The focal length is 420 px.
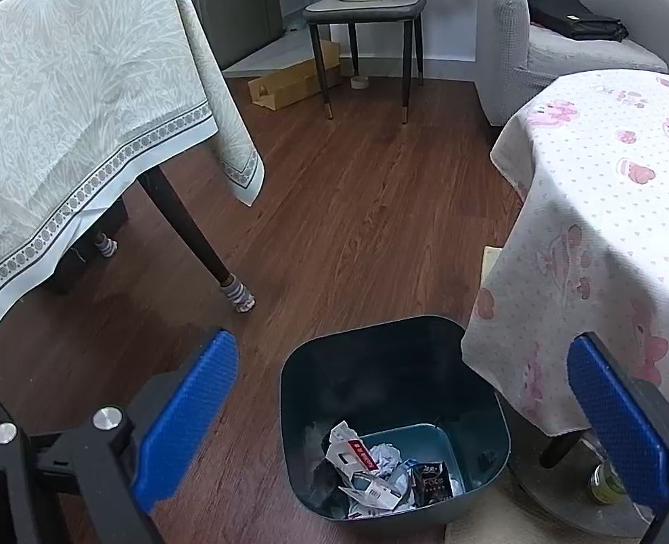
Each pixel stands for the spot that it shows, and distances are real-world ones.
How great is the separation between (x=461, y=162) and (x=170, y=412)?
4.092 ft

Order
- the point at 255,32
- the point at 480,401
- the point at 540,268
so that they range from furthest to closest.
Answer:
the point at 255,32 > the point at 480,401 > the point at 540,268

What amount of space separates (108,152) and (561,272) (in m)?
0.499

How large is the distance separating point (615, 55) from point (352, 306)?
3.353ft

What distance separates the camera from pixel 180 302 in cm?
95.4

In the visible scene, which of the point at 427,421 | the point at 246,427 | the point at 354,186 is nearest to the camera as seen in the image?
the point at 427,421

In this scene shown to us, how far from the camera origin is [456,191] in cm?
109.9

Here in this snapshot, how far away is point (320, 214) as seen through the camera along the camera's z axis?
1113mm

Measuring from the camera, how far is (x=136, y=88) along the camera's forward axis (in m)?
0.448

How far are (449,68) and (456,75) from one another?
49mm

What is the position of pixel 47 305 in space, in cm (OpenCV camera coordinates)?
(-84.3, 12.8, 100.2)

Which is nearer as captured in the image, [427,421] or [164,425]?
[164,425]

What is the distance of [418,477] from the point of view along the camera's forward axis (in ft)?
1.849

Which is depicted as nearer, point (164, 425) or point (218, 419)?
point (164, 425)

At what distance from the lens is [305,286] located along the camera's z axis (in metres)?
0.937

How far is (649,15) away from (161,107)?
1409 millimetres

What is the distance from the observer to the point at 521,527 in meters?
0.498

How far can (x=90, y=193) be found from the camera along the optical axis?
0.429 metres

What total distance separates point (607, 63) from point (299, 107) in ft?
3.945

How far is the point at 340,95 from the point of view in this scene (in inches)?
65.95

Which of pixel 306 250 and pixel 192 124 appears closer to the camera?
pixel 192 124

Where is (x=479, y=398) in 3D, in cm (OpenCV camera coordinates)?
(17.4, 16.3, 48.3)

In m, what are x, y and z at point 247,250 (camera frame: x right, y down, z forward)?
(-0.223, -0.052, 1.053)
